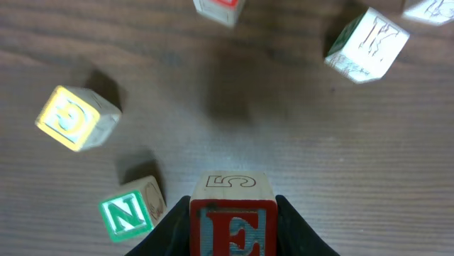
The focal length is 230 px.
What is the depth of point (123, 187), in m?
0.17
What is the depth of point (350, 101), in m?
0.17
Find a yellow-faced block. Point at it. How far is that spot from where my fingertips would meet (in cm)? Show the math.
Where the fingertips would meet: pixel (226, 209), depth ≈ 9.5 cm
Yellow-faced block: pixel (68, 118), depth ≈ 14.1 cm
Forward = object depth - fingertip depth = 14.1 - 9.5 = 4.6 cm
Right of the fingertips ≈ -9.8 cm
Down from the fingertips ≈ -4.0 cm
Total distance = √(forward² + right² + down²) = √(4.6² + (-9.8)² + (-4.0)²) = 11.5 cm
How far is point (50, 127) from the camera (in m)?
0.14
